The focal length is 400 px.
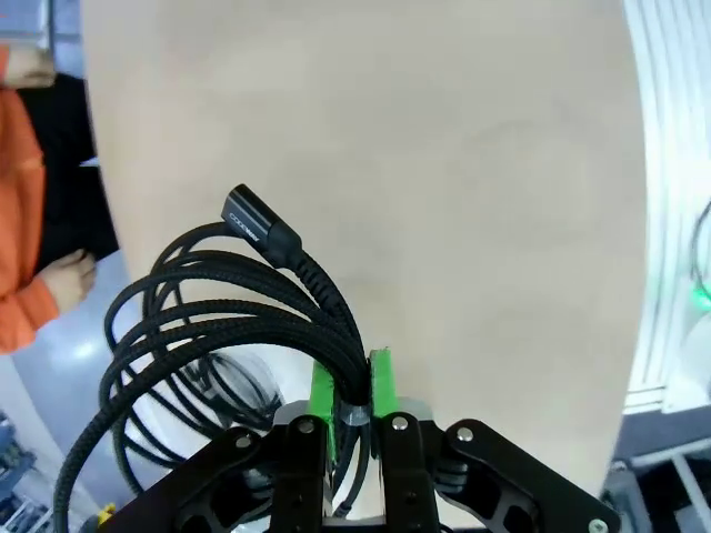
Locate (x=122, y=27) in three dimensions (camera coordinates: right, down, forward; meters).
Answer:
(-0.269, -0.287, 0.350)

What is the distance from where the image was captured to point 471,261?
1.215 ft

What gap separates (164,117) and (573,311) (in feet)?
1.557

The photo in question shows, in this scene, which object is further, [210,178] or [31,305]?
[31,305]

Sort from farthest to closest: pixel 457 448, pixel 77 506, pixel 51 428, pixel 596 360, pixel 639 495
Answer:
pixel 77 506 → pixel 51 428 → pixel 639 495 → pixel 596 360 → pixel 457 448

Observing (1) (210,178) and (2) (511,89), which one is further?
(1) (210,178)

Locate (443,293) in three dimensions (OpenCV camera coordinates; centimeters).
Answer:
(8.8, 2.0, 38.7)

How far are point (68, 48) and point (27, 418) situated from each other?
2.900 metres

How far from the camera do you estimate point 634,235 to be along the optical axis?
32.5 cm

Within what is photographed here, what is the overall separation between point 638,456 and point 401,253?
5.702ft

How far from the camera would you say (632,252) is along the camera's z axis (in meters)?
0.331

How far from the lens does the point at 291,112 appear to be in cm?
35.6

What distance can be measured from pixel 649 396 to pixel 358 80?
0.636m

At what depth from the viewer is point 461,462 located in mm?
96

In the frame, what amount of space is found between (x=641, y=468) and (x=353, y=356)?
1.964 m

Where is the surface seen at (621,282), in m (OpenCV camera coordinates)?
(0.269, 0.009, 0.343)

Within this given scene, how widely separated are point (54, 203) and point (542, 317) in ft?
2.384

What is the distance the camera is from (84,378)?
198.2cm

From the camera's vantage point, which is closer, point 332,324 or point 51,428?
point 332,324

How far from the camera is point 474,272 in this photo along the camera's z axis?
0.374 m

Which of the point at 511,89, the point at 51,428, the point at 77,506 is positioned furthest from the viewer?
the point at 77,506

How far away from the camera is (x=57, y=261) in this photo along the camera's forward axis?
1.805 feet

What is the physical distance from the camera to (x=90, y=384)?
6.521 feet
